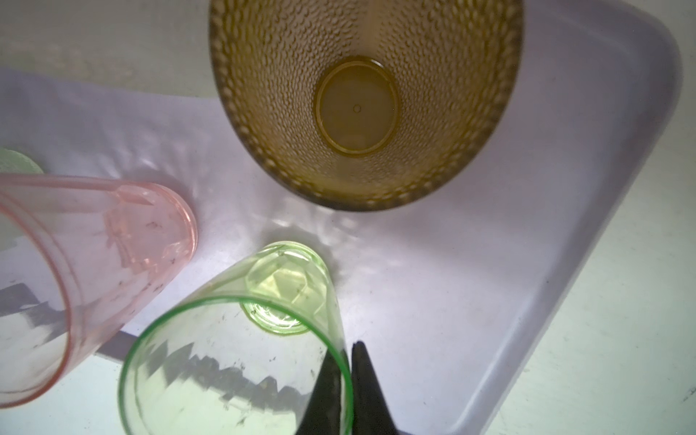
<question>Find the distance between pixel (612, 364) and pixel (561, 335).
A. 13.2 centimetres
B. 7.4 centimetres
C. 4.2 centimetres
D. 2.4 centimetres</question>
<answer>C</answer>
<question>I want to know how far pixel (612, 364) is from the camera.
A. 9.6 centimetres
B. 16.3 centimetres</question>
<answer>B</answer>
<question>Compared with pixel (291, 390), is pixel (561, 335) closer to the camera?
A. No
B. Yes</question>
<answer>A</answer>
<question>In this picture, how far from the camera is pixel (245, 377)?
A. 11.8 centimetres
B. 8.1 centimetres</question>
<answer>A</answer>
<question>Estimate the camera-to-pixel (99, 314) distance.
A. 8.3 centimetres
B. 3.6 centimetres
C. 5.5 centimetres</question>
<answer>A</answer>
